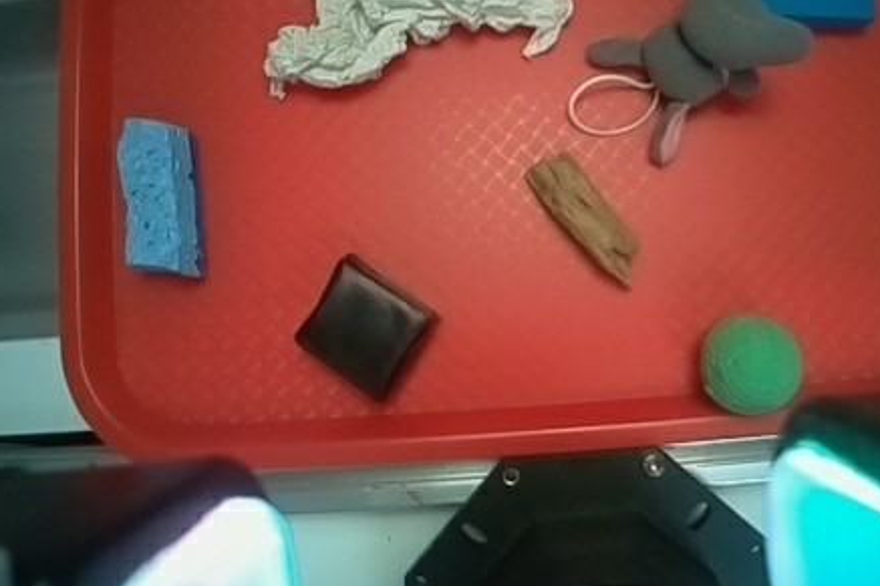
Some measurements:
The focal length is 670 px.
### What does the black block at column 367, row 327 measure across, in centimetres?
4.4

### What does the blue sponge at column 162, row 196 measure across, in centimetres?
3.1

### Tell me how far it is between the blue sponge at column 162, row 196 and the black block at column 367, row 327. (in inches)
4.1

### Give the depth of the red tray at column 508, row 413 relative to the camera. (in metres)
0.279

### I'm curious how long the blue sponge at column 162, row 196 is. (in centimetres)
6.4

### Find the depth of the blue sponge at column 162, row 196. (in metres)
0.272

